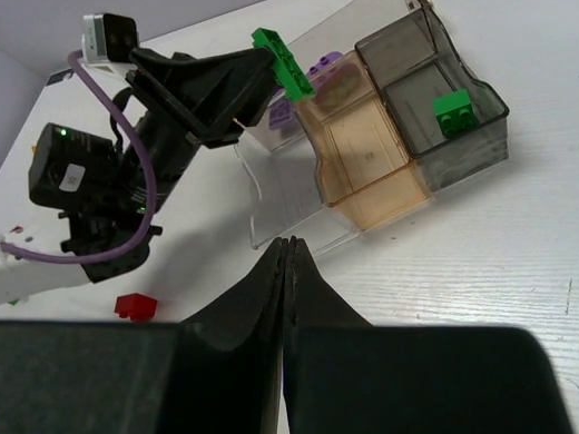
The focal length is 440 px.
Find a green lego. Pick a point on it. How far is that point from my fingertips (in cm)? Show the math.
Where the fingertips would meet: at (290, 248), depth ≈ 14.9 cm
Green lego: at (290, 76), depth ≈ 33.9 cm
Forward = object depth - fingertip depth = 33.9 - 14.9 = 19.0 cm
Right of the fingertips ≈ -0.8 cm
Down from the fingertips ≈ -11.3 cm
Straight-line distance = √(forward² + right² + down²) = √(19.0² + (-0.8)² + (-11.3)²) = 22.1 cm
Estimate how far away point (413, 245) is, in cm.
38.2
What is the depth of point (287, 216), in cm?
46.8
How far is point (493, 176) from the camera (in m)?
0.374
